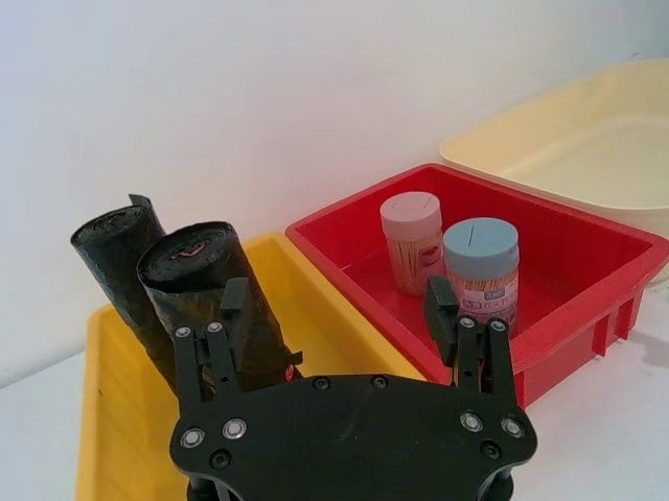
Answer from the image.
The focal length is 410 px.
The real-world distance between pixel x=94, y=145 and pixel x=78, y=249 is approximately 0.183 metres.
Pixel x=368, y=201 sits 0.411 metres from the camera.
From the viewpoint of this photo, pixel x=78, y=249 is 0.233 metres away.
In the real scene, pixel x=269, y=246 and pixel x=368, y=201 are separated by 0.108 metres, point to point.
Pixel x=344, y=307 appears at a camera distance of 0.274 metres.
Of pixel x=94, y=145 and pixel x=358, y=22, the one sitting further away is pixel x=358, y=22.
